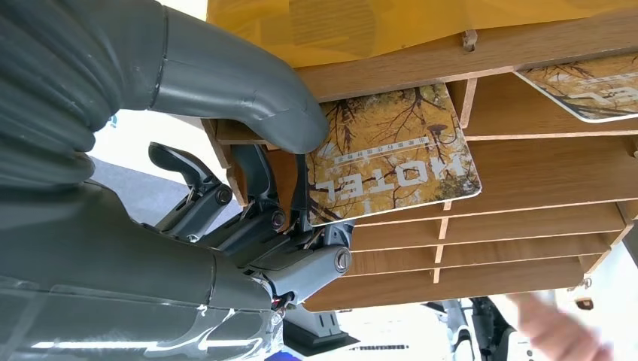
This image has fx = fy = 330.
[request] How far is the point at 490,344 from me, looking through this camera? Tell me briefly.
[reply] Maybe 1.68 m.
